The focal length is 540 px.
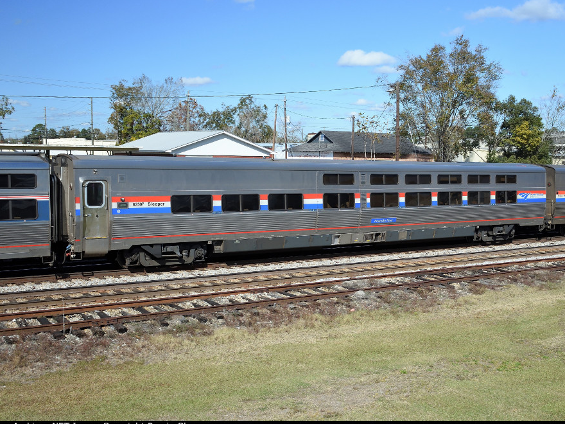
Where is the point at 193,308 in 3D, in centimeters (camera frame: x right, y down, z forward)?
(-219, 238, 1341)

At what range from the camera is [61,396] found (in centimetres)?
848

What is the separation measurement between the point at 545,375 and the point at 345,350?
3631mm

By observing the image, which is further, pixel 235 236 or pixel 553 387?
pixel 235 236

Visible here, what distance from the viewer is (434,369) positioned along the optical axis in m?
9.65

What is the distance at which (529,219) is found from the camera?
82.0 ft

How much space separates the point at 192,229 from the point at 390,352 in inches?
360

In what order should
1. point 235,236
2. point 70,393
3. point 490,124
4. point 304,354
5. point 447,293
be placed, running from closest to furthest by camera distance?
point 70,393
point 304,354
point 447,293
point 235,236
point 490,124

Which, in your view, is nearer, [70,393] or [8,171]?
[70,393]

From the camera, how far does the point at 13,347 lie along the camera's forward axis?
10.9m

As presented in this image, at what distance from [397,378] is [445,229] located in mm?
14546

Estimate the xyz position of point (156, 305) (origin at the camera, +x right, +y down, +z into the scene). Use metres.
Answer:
(-3.18, 2.37, 13.83)

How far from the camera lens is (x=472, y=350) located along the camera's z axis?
10.6 meters

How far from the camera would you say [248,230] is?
1882 cm

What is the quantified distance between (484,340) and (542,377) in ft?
7.06

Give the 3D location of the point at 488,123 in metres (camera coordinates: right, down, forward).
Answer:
(18.91, -8.11, 49.10)

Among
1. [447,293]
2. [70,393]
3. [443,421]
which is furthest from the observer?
[447,293]

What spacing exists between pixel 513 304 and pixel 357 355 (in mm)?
6063

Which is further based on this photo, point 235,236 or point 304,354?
point 235,236

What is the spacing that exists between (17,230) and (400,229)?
1371 cm

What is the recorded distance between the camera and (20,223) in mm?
15862

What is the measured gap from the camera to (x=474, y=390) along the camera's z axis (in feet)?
28.0

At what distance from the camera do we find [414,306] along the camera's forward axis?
1415cm
